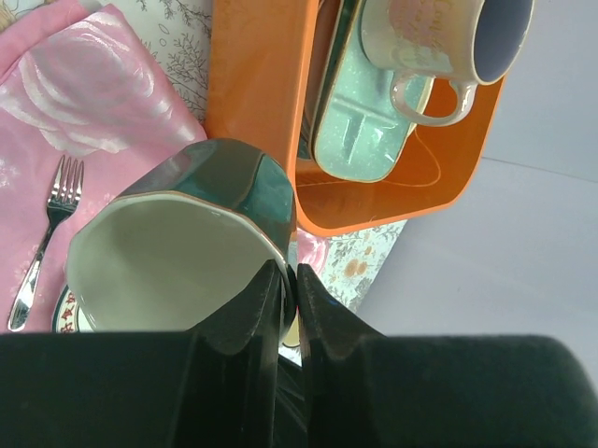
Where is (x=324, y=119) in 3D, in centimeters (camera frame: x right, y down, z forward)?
(3.0, -9.8, 33.3)

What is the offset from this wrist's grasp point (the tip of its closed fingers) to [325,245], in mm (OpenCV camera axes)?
(55, 10, 431)

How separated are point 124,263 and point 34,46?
0.22 metres

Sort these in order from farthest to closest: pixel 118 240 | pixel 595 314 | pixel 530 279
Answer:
pixel 530 279 → pixel 595 314 → pixel 118 240

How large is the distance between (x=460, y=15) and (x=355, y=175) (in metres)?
0.17

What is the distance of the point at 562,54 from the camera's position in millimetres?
498

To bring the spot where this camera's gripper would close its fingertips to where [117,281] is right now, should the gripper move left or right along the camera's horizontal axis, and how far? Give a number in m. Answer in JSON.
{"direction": "left", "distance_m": 0.072}

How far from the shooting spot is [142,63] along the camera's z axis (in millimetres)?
296

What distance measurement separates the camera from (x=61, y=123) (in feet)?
0.99

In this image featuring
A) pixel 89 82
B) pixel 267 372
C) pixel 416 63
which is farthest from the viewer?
pixel 416 63

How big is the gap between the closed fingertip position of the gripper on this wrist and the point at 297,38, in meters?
0.17

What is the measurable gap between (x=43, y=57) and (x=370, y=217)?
1.032 ft

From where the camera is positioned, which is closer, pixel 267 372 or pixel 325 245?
pixel 267 372

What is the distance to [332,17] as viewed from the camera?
0.33 meters

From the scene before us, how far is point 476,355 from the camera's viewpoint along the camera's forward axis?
3.3 cm

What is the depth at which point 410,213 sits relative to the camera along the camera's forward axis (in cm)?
43.1

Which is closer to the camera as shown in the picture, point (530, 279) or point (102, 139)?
point (102, 139)

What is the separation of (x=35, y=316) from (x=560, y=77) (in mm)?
730

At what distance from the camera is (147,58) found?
299mm

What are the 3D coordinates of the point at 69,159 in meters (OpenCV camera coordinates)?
(-0.192, -0.059, 0.314)

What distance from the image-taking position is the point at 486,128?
1.649 ft

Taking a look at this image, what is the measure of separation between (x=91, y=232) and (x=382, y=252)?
70.7 centimetres

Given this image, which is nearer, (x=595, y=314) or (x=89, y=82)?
(x=89, y=82)

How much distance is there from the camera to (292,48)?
247 mm

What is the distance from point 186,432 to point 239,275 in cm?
14.1

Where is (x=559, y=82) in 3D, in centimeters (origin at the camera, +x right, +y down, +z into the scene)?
(40.0, -21.7, 54.1)

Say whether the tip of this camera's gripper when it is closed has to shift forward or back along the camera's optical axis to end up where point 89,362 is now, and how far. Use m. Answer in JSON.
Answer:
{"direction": "back", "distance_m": 0.117}
